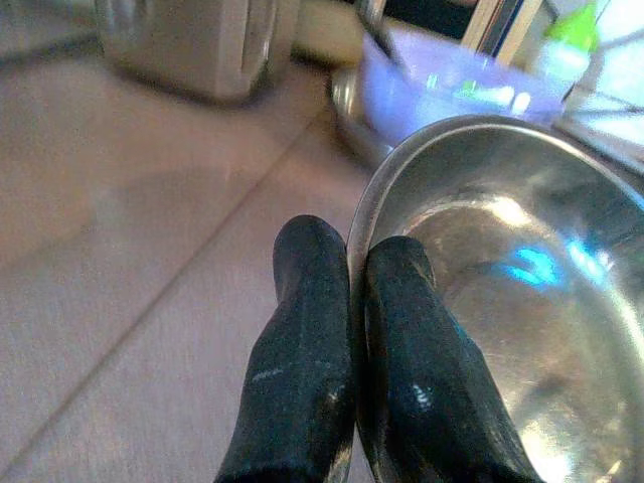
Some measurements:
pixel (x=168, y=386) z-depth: 136 mm
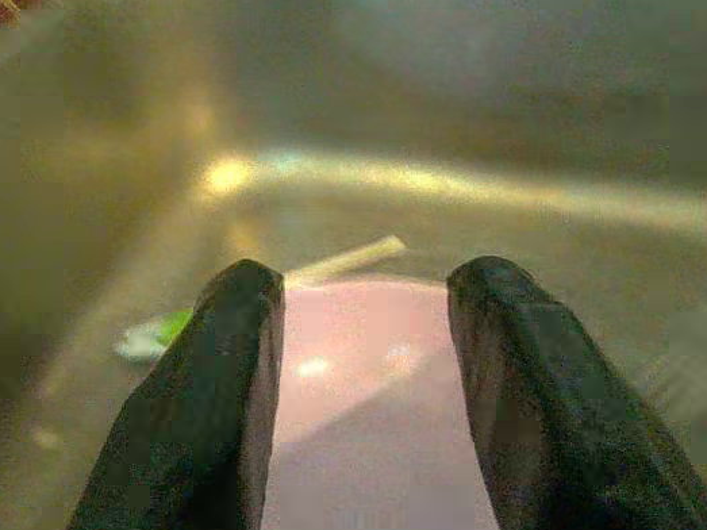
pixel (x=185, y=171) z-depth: 291 mm
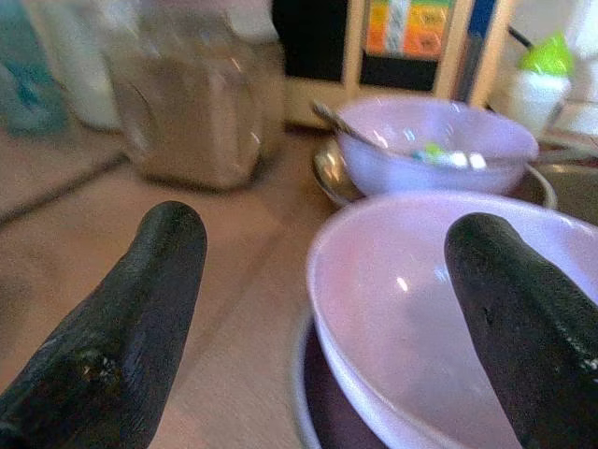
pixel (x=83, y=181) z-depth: 328 mm
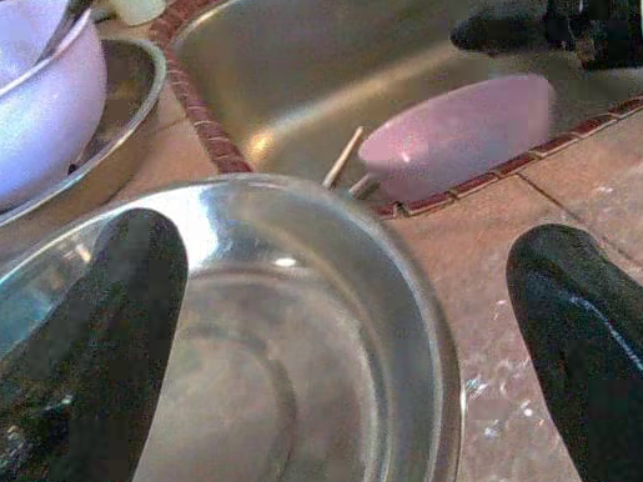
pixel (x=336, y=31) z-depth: 466 mm
